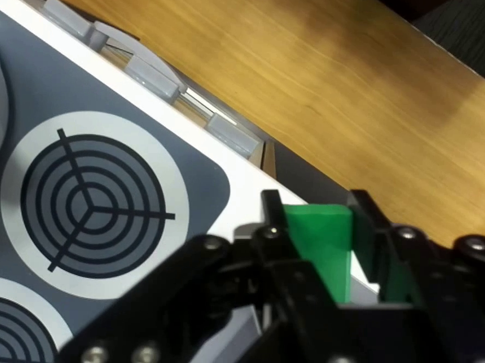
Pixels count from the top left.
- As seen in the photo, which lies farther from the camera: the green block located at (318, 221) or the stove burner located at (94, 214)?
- It's the stove burner.
